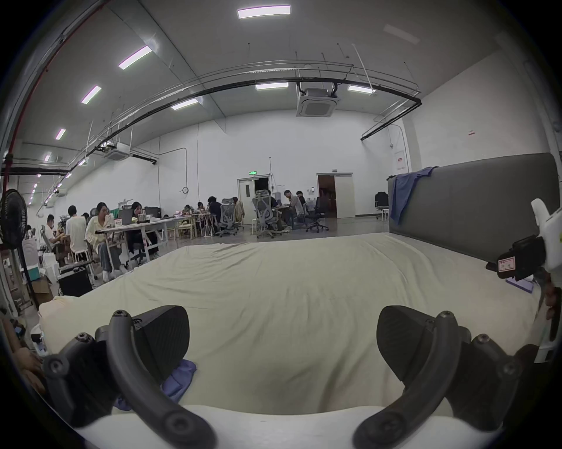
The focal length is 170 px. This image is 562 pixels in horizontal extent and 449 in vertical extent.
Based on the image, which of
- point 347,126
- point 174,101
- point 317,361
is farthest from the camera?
point 347,126

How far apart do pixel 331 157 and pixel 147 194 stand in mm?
9678

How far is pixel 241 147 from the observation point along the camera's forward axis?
686.9cm

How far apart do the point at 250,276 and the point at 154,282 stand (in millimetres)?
489

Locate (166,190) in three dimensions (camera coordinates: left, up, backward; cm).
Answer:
(581.9, 174.4, -710.2)

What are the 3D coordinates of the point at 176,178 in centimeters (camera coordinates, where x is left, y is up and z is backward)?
(520.8, 229.6, -703.1)

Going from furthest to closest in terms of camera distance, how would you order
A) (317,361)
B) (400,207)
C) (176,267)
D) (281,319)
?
(400,207), (176,267), (281,319), (317,361)

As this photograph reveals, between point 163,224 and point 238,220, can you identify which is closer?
point 163,224

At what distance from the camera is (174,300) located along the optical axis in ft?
1.627

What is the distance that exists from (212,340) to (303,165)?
732.3 cm

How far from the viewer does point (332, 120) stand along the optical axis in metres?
6.616

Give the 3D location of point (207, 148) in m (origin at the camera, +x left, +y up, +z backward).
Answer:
(3.490, 3.596, -6.865)

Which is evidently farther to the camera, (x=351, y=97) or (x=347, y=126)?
(x=347, y=126)

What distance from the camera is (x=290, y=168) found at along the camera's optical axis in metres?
6.983

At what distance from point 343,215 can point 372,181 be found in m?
2.255

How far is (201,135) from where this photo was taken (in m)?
6.776

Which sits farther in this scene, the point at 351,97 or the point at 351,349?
the point at 351,97

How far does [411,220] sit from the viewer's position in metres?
1.015

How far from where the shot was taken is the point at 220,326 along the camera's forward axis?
38.0 centimetres

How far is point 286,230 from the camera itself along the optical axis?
15.599 ft

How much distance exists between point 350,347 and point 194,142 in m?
8.977

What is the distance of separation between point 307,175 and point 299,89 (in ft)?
13.366

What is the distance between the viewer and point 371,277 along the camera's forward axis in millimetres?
589
